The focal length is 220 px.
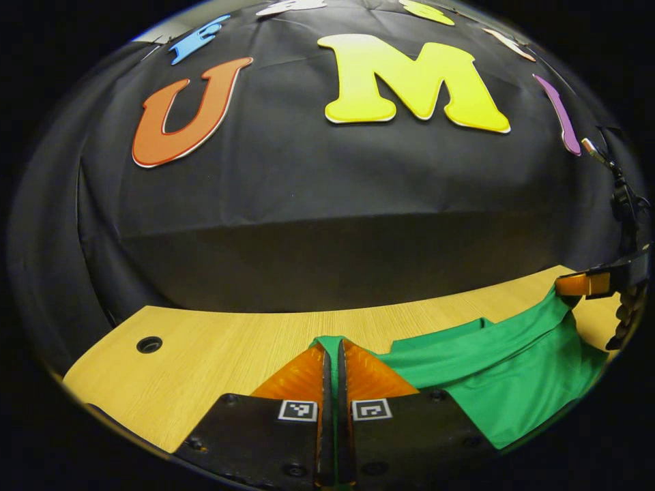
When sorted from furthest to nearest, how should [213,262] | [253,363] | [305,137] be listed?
1. [213,262]
2. [305,137]
3. [253,363]

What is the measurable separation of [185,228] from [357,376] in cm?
34.8

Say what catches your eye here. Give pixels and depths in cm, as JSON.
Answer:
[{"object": "worktop", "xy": [222, 354], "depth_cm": 24.2}]

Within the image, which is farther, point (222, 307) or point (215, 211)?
point (222, 307)

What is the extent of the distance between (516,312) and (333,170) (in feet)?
1.313

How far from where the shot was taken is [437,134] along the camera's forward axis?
0.821 feet

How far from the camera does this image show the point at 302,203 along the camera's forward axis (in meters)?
0.289

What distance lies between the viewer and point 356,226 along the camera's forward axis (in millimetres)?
294

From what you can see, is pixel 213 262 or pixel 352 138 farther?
pixel 213 262

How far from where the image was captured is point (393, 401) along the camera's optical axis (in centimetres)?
6.0

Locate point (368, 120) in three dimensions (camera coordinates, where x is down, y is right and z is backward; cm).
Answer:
(-19.8, 5.5, -25.3)

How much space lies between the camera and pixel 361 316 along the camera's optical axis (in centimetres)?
33.6

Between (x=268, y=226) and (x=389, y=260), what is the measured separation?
18.5cm

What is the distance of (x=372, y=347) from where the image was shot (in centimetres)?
25.6

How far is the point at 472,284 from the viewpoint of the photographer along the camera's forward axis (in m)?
0.344

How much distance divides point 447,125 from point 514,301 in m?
0.368

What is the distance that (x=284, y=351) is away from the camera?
0.257 meters

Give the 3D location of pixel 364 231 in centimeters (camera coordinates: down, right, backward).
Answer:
(-2.2, 5.1, -29.6)
